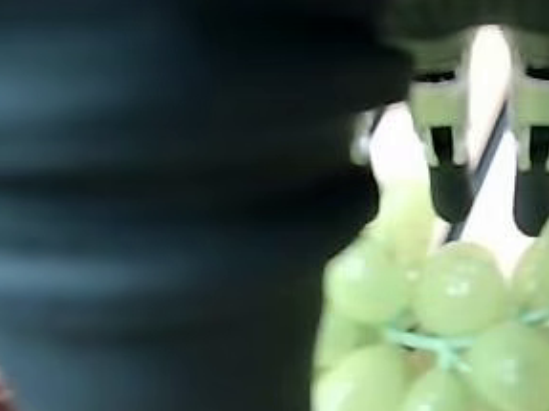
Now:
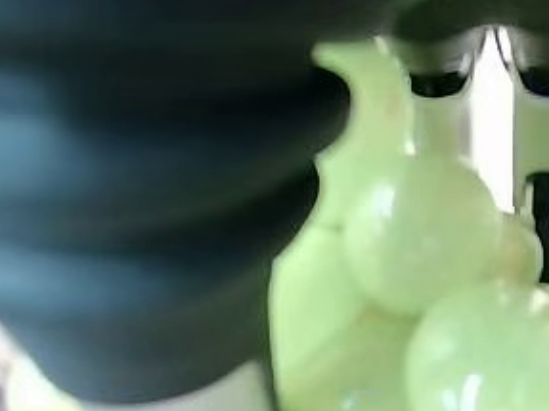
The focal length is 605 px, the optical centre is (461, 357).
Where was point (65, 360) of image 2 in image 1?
on the gripper
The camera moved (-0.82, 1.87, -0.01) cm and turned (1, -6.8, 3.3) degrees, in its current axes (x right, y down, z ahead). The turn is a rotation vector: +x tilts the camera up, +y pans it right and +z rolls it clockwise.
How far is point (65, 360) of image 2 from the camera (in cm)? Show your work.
Same point in image 1: it moves with the camera, so can't triangulate
Depth by eye ≈ 6.2 cm
